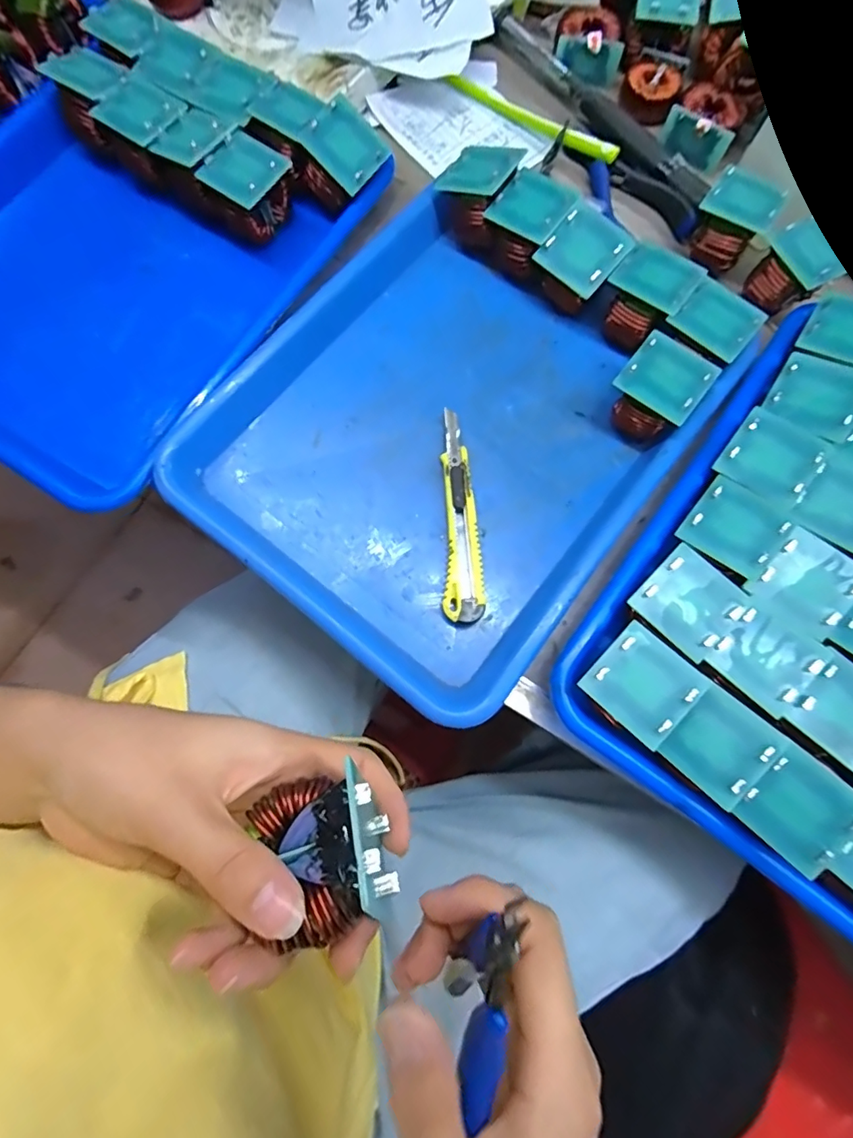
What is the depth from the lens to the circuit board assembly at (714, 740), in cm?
24.4
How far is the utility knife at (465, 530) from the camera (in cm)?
32.0
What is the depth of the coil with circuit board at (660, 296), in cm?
33.2
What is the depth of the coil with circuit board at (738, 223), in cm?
34.8
